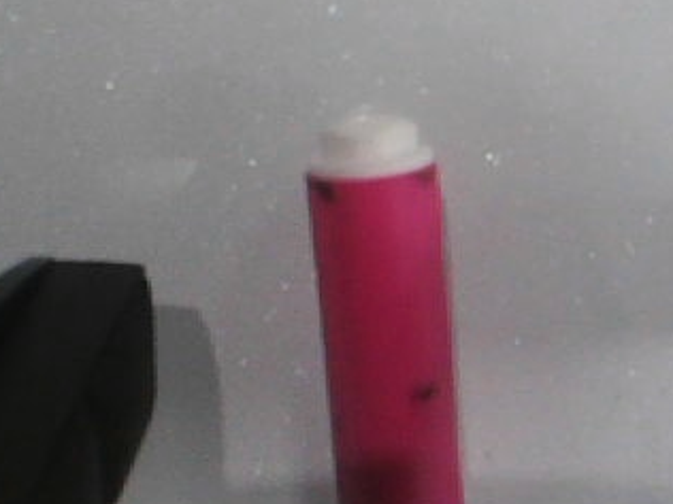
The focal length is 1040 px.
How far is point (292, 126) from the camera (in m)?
0.134
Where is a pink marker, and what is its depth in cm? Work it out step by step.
Pixel: (373, 177)
Opposite edges: (329, 397), (454, 385)
Size in pixels = sqrt((454 - 329)^2 + (397 - 385)^2) = 126 px
True size: about 1.5 cm
Distance = focal length * true size / size in pixels = 1040 * 1.5 / 126 = 12.4 cm
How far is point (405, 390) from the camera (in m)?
0.122
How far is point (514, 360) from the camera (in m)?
0.137
